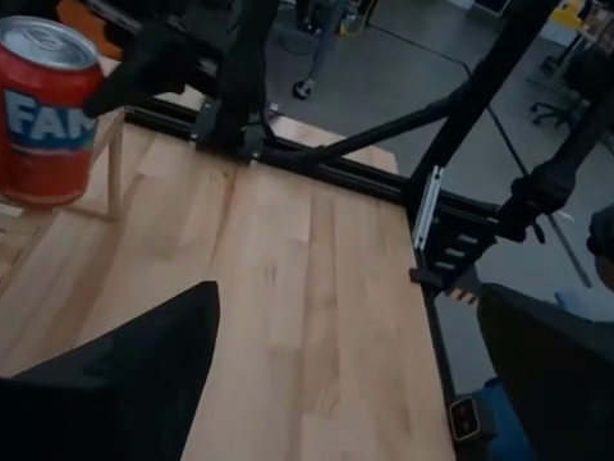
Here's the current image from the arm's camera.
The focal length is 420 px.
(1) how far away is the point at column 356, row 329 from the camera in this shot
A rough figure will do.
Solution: 0.57 m.
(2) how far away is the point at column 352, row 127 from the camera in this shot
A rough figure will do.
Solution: 2.83 m.
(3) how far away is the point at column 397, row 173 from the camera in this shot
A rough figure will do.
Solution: 0.89 m.
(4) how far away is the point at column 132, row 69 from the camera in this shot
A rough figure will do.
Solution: 0.28 m.
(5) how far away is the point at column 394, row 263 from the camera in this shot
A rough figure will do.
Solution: 0.70 m.
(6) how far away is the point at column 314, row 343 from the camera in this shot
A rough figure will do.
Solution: 0.53 m.
